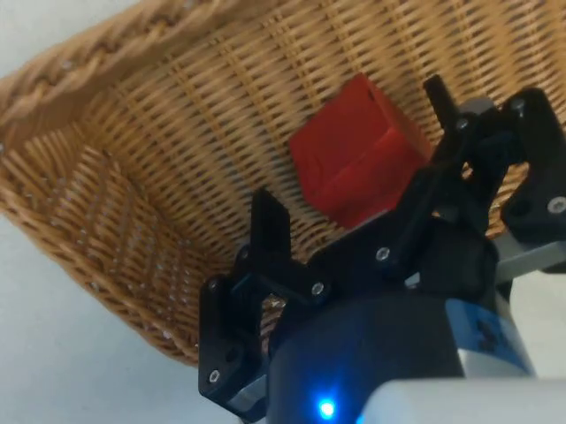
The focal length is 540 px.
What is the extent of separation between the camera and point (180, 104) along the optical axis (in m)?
0.260

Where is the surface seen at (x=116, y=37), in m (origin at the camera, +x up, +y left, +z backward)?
(0.064, 0.058, -0.187)

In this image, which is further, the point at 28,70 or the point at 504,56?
the point at 504,56

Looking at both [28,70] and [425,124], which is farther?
[425,124]

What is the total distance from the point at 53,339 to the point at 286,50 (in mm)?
257

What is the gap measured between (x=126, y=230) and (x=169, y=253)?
33 mm

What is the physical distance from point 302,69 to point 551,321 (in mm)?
309

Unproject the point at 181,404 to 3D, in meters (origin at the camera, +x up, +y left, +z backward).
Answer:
(-0.150, 0.084, -0.443)

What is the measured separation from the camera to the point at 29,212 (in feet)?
0.742

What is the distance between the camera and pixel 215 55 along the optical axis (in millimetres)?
248

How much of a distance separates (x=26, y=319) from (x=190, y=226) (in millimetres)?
140

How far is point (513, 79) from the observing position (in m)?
0.278

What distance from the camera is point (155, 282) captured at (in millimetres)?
287

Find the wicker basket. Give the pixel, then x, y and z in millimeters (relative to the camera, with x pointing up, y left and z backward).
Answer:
[125,203], at (9, 82, -278)

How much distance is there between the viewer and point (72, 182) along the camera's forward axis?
0.817 feet

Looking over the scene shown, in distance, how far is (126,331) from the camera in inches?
14.89

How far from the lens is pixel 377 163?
0.235 meters

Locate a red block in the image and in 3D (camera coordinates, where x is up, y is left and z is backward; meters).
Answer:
(353,155), at (0.029, -0.030, -0.237)

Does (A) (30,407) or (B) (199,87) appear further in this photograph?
(A) (30,407)
